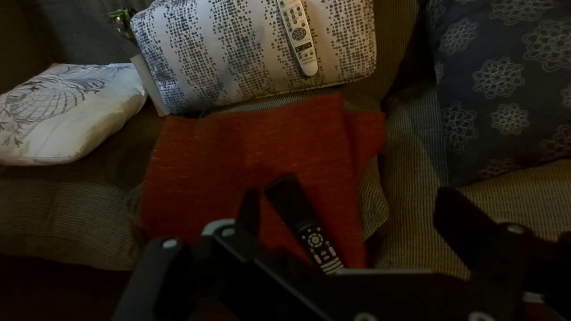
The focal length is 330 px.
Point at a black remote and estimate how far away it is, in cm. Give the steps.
Position in the image: (294, 205)
Opposite edges: (292, 233), (319, 218)
Span in pixels = sqrt((319 - 292)^2 + (233 - 218)^2) = 31 px
Real span: about 5.4 cm
Distance from the camera = focal length * real span / span in pixels = 330 * 5.4 / 31 = 57.5 cm
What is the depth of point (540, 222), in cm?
53.7
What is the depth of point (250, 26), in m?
0.693
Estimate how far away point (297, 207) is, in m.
0.551
